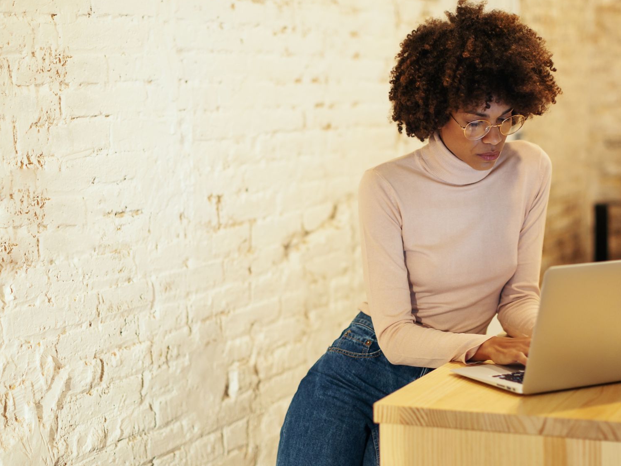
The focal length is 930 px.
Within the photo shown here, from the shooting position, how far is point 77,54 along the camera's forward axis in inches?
80.8

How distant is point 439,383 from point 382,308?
0.43m

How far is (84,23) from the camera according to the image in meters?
2.07

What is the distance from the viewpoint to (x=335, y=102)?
3035mm

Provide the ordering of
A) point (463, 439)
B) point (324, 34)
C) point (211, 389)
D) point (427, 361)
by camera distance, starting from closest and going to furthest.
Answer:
point (463, 439), point (427, 361), point (211, 389), point (324, 34)

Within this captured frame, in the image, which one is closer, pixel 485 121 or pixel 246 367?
pixel 485 121

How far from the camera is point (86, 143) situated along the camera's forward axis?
6.83 feet

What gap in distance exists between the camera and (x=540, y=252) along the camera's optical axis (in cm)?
221

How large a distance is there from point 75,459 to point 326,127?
4.52 feet

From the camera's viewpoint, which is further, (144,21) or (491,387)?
(144,21)

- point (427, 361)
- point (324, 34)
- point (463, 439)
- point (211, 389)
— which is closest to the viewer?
point (463, 439)

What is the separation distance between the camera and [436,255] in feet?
6.94

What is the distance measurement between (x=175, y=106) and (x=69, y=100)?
354 millimetres

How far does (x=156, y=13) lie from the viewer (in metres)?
2.27

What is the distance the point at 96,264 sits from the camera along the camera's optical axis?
6.90 feet

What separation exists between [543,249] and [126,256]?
10.2 ft

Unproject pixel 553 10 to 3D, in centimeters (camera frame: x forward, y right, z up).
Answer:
(473, 126, 115)

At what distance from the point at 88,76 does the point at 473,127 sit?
0.86 m

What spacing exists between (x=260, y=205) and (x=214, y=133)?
0.92 ft

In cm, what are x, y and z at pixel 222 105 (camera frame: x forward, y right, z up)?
(250, -23, 34)

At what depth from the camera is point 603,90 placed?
5444 mm

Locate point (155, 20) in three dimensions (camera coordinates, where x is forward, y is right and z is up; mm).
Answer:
(2273, -372, 513)

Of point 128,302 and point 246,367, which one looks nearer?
point 128,302
